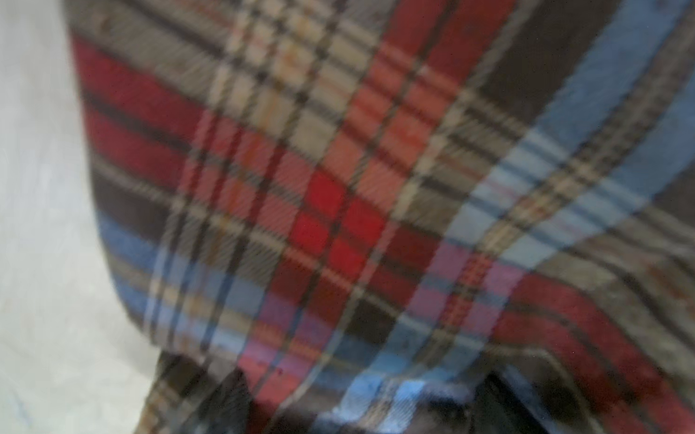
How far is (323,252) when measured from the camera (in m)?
0.085

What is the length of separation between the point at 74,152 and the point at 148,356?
0.065 meters

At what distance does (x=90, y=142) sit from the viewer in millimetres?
89

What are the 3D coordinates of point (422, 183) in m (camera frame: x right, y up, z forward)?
(0.018, 0.008, 0.075)

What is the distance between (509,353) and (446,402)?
2.3 centimetres

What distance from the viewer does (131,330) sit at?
0.359 ft

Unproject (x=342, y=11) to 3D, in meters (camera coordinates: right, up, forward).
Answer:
(-0.001, 0.038, 0.062)

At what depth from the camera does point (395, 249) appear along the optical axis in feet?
0.267

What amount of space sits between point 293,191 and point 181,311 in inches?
1.98

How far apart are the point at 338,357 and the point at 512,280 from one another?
2.07 inches

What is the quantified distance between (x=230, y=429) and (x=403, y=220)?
65mm

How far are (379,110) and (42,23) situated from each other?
3.42 inches

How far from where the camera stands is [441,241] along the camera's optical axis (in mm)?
79

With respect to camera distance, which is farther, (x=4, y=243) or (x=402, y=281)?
(x=4, y=243)

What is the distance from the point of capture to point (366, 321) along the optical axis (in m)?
0.088

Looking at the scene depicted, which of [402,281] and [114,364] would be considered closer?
[402,281]

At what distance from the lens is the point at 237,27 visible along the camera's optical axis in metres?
0.067

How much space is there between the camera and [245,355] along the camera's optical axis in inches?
3.78

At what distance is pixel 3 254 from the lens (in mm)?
105

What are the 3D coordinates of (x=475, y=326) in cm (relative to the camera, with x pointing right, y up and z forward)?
(3.6, -2.8, 8.5)
